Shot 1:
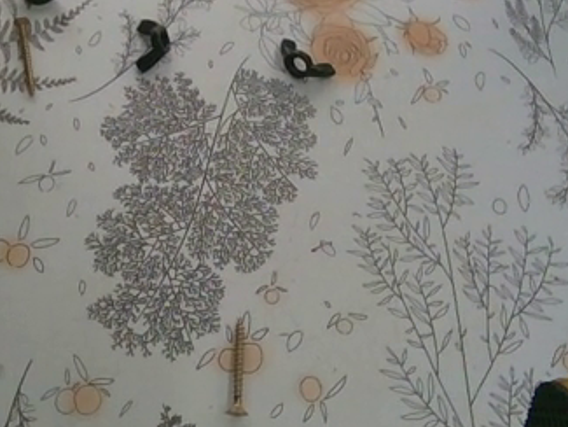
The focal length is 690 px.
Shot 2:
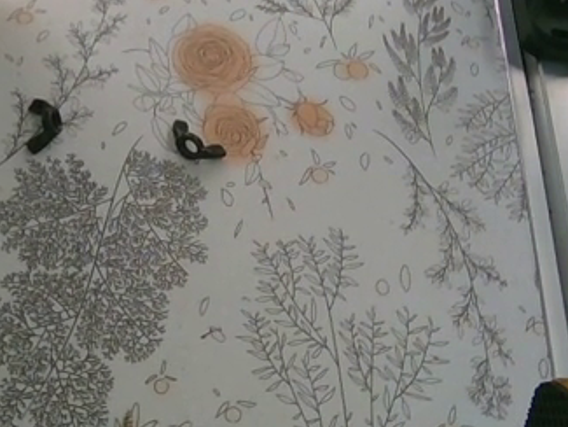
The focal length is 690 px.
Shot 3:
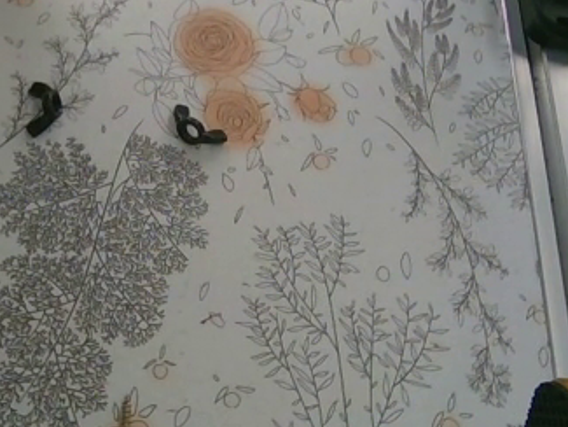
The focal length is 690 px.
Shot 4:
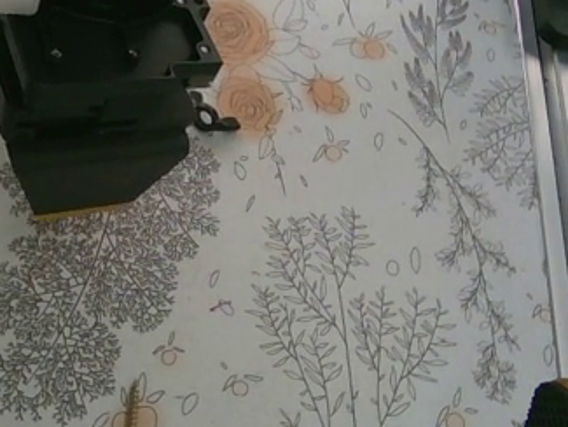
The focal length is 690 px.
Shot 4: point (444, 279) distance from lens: 11.8 in
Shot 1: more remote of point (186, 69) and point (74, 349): point (186, 69)
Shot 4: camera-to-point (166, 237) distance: 10.8 in
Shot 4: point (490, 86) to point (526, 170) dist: 1.8 in
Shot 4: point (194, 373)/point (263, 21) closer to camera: point (194, 373)
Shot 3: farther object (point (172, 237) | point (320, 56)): point (320, 56)
